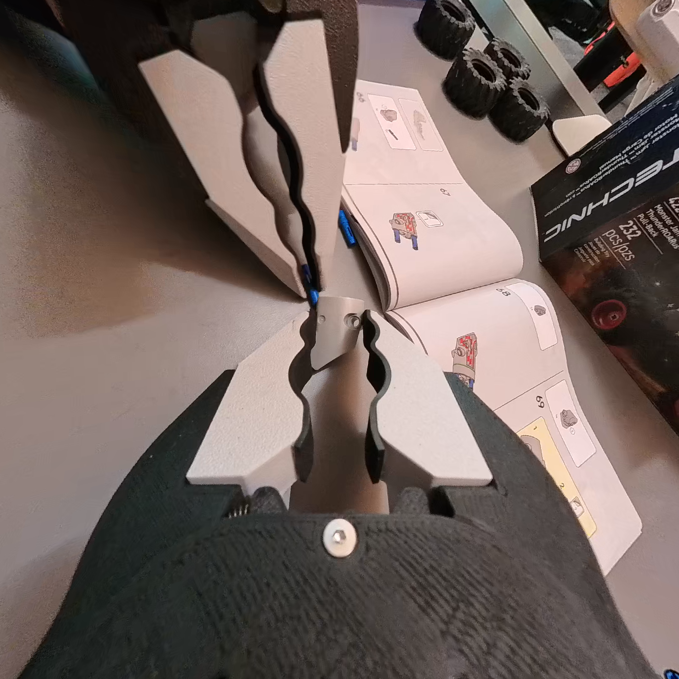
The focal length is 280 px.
Operator: How far does the grey table seen at (x=110, y=367) lie from the point of view of this shot?
Robot: approx. 119 mm
Operator: Point (x=392, y=579) and point (x=184, y=124): which of them is farther from the lens?
Robot: point (x=184, y=124)
Operator: Find the depth of point (x=366, y=226).
Robot: approx. 173 mm
Operator: Is point (x=43, y=48) more distant from the camera than 80 mm?
Robot: yes
Operator: What depth does the camera see point (x=67, y=373) at?
Robot: approx. 113 mm
Operator: Which is nearest the camera out of point (x=283, y=468) and point (x=673, y=587)?
Robot: point (x=283, y=468)
Operator: Please estimate how far the grey table seen at (x=110, y=367) lies from point (x=392, y=579).
Robot: approx. 130 mm
